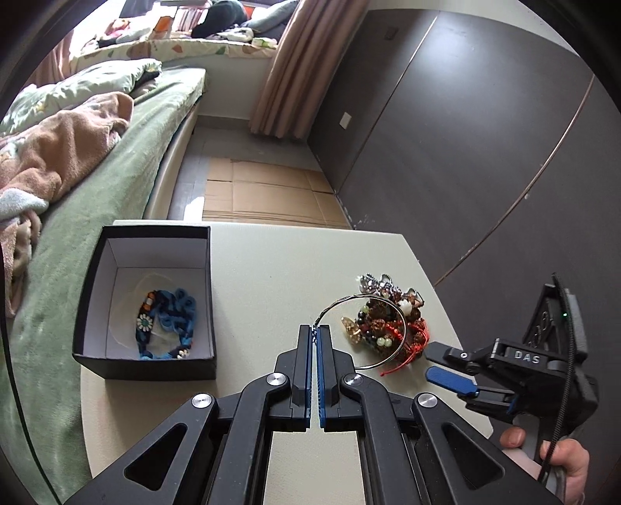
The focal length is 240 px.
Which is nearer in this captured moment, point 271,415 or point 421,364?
point 271,415

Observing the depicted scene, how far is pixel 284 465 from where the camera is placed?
0.140m

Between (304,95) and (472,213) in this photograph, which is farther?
(304,95)

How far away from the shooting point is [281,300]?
238 mm

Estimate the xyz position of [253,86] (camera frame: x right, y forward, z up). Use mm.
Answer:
(-385, 1177, 1193)

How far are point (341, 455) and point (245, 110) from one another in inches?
69.75

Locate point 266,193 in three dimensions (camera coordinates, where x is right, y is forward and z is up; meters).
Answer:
(-0.218, 1.075, 0.364)

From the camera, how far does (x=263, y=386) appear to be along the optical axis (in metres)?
0.071

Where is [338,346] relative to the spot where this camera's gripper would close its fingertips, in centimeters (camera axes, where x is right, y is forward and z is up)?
(2.6, 9.8, -4.1)

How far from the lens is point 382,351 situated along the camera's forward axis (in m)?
0.230

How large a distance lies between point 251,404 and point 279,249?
228mm

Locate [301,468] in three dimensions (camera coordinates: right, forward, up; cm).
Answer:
(-0.9, 14.2, -15.8)

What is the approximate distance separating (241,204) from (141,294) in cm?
87.4

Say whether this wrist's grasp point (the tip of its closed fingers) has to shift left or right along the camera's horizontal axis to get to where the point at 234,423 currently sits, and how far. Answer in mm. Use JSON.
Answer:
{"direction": "left", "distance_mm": 21}

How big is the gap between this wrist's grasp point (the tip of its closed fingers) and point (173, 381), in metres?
0.124

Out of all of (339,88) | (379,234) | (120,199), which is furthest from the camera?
(339,88)

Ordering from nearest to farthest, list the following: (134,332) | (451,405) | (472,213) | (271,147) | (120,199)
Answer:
(134,332) < (451,405) < (120,199) < (472,213) < (271,147)

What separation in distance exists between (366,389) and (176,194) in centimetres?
106.8

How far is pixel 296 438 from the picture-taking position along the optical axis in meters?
0.159

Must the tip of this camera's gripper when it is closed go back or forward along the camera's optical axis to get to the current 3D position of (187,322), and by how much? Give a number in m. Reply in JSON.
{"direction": "forward", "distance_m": 0.039}

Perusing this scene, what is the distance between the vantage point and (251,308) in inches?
8.69

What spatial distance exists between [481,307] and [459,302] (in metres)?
0.077

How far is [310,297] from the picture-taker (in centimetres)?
25.3

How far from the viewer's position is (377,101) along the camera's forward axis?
898mm

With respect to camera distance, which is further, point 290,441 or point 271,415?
point 290,441

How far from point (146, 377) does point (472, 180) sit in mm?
810

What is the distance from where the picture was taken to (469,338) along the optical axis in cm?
57.1
